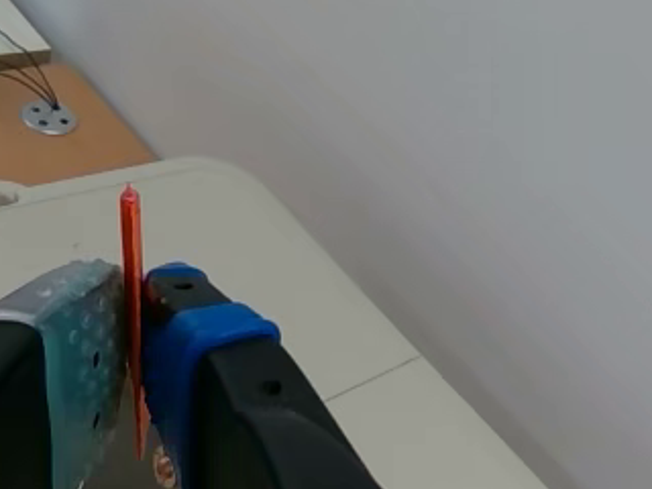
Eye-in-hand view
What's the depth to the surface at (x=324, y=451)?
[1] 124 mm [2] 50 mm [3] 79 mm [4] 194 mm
[3]
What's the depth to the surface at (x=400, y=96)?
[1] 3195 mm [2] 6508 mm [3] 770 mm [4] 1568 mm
[3]
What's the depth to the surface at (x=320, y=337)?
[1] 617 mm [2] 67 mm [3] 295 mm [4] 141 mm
[1]
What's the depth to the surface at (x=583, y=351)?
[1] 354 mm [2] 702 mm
[2]
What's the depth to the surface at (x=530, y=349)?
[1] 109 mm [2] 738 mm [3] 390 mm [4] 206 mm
[2]
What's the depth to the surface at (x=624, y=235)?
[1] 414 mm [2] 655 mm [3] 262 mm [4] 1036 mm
[2]
